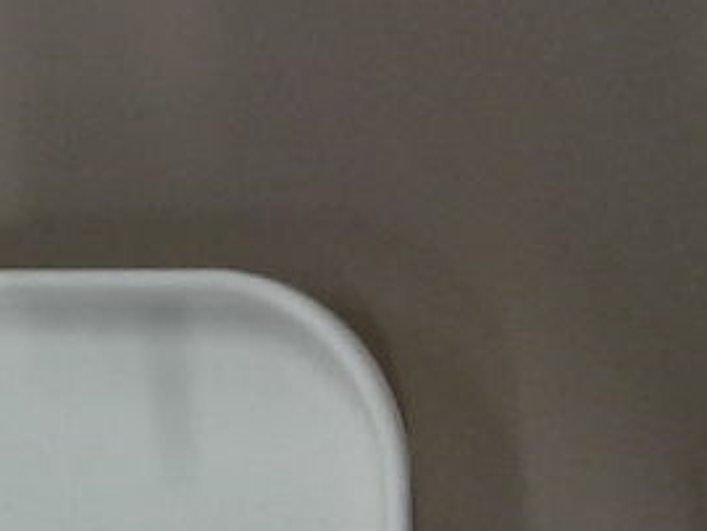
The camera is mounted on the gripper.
Report the depth value at the spot at [93, 279].
[a] 22.0 cm [b] 36.2 cm
=> [a]
Roughly how far is the spot at [406, 101] from the spot at [153, 222] in the actual scene?
[a] 5.5 cm [b] 9.9 cm
=> [a]
How far away from the viewer does the spot at [666, 479] sit?
[a] 11.7 cm [b] 19.8 cm [c] 33.4 cm
=> [b]
I'd like the distance from the camera to the spot at [135, 392].
[a] 13.1 cm [b] 23.1 cm
=> [b]
Say the depth of the spot at [153, 222].
[a] 45.0 cm [b] 22.9 cm
=> [b]
Camera distance of the spot at [182, 72]?
[a] 22.5 cm [b] 2.6 cm [c] 11.0 cm [d] 5.3 cm
=> [a]
What's the spatial distance between the spot at [666, 479] and the spot at [182, 72]?
[a] 11.1 cm [b] 6.9 cm [c] 17.7 cm [d] 4.3 cm
=> [a]
